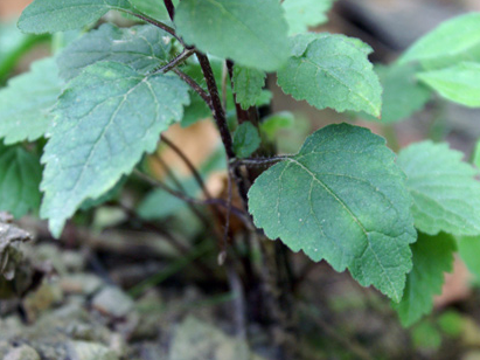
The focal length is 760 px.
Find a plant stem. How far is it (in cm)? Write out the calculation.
Pixel: (222, 123)
Edge pixels: (201, 53), (247, 209)
Span in the image = sqrt((247 - 201)**2 + (209 - 53)**2) = 163 px
Real span ~ 5.8 cm
Distance = focal length * real span / span in the image = 760 * 5.8 / 163 = 27.0 cm
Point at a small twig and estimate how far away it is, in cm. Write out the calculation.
Pixel: (194, 200)
Edge pixels: (133, 172), (251, 221)
Span in the image = sqrt((251 - 133)**2 + (221 - 172)**2) = 128 px
Real span ~ 5.2 cm
Distance = focal length * real span / span in the image = 760 * 5.2 / 128 = 30.9 cm
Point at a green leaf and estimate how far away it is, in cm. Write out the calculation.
Pixel: (342, 206)
Edge pixels: (286, 159), (410, 267)
Span in the image = sqrt((410 - 286)**2 + (267 - 159)**2) = 164 px
Real span ~ 5.7 cm
Distance = focal length * real span / span in the image = 760 * 5.7 / 164 = 26.4 cm
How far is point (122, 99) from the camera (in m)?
0.246
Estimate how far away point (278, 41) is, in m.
0.234
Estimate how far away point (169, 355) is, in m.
0.355
